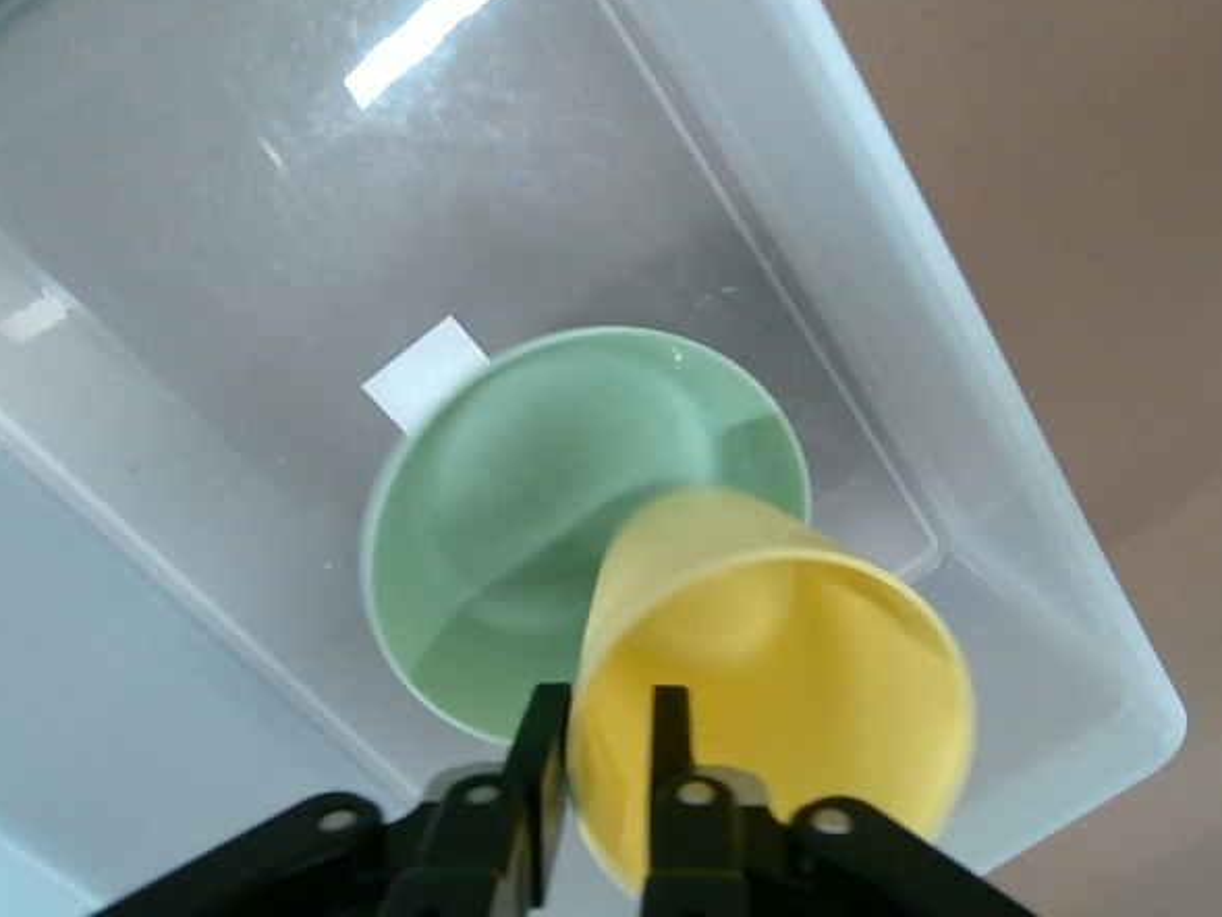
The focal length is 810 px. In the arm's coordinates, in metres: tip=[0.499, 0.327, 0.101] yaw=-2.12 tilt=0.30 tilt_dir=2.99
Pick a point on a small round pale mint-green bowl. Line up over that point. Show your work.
Small round pale mint-green bowl: pixel (554, 513)
Going straight down, the gripper lands at: (597, 577)
Error right in the image ~ -0.011 m
Error up in the image ~ 0.001 m
Image right, in the arm's axes = (cos(yaw), sin(yaw)) = (cos(-2.12), sin(-2.12)) = (-0.522, -0.853)
Image up, in the arm's axes = (-sin(yaw), cos(yaw)) = (0.853, -0.522)
Move = error right * image right + error up * image up = -0.011 * (-0.522, -0.853) + 0.001 * (0.853, -0.522) = (0.007, 0.009) m
Goal = tip + move = (0.499, 0.327) + (0.007, 0.009) = (0.506, 0.336) m
Distance to move = sqrt(0.007**2 + 0.009**2) = 0.011 m
Already lined up (within 0.02 m)? 0.011 < 0.02, so yes
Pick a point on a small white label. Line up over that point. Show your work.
Small white label: pixel (426, 376)
Going straight down, the gripper lands at: (597, 577)
Error right in the image ~ -0.047 m
Error up in the image ~ 0.046 m
Image right, in the arm's axes = (cos(yaw), sin(yaw)) = (cos(-2.12), sin(-2.12)) = (-0.522, -0.853)
Image up, in the arm's axes = (-sin(yaw), cos(yaw)) = (0.853, -0.522)
Move = error right * image right + error up * image up = -0.047 * (-0.522, -0.853) + 0.046 * (0.853, -0.522) = (0.064, 0.016) m
Goal = tip + move = (0.499, 0.327) + (0.064, 0.016) = (0.563, 0.343) m
Distance to move = sqrt(0.064**2 + 0.016**2) = 0.066 m
Already lined up (within 0.02 m)? 0.066 >= 0.02, so no
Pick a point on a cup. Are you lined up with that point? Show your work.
Cup: pixel (779, 671)
Going straight down, the gripper lands at: (597, 577)
Error right in the image ~ 0.049 m
Error up in the image ~ -0.026 m
Image right, in the arm's axes = (cos(yaw), sin(yaw)) = (cos(-2.12), sin(-2.12)) = (-0.522, -0.853)
Image up, in the arm's axes = (-sin(yaw), cos(yaw)) = (0.853, -0.522)
Move = error right * image right + error up * image up = 0.049 * (-0.522, -0.853) + (-0.026) * (0.853, -0.522) = (-0.048, -0.028) m
Goal = tip + move = (0.499, 0.327) + (-0.048, -0.028) = (0.451, 0.299) m
Distance to move = sqrt((-0.048)**2 + (-0.028)**2) = 0.056 m
Lined up (within 0.02 m)? 0.056 >= 0.02, so no
